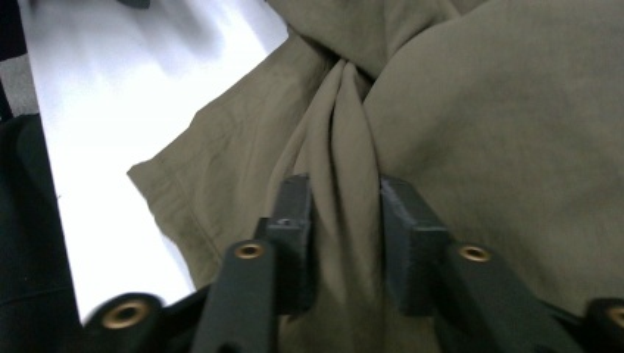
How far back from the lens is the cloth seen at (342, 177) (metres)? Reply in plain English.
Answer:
The camera sees the cloth seen at (342, 177) at a depth of 0.108 metres.
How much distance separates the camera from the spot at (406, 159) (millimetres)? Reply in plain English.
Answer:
Along the camera's viewing axis, the spot at (406, 159) is 120 millimetres out.
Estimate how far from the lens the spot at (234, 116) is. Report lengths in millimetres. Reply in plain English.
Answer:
The spot at (234, 116) sits 185 millimetres from the camera.
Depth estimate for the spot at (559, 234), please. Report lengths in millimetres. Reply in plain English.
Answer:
Looking through the camera, the spot at (559, 234) is about 106 millimetres away.
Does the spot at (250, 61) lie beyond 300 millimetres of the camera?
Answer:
no
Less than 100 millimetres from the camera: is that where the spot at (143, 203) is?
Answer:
no
